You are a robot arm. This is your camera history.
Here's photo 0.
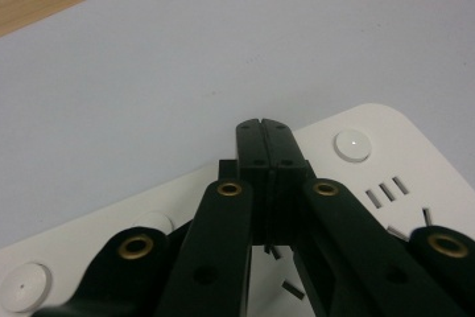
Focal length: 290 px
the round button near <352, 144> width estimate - 1.5 centimeters.
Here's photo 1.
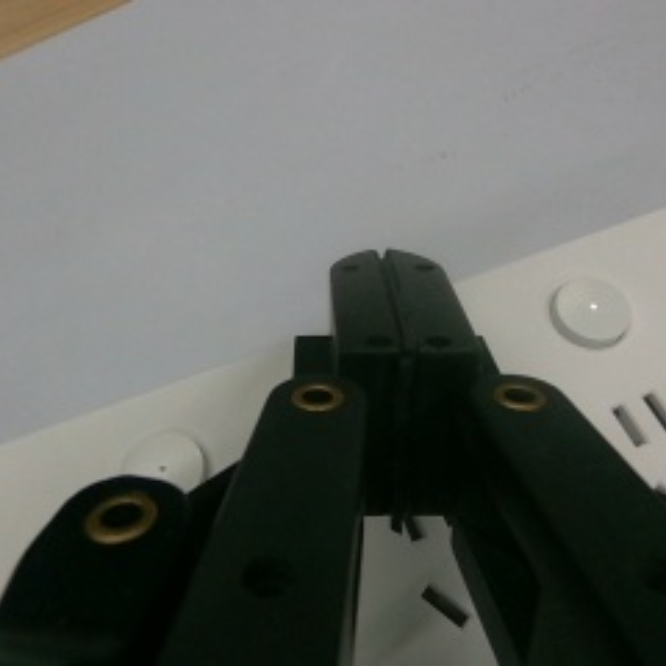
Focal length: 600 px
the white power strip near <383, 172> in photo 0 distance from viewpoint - 11.4 centimeters.
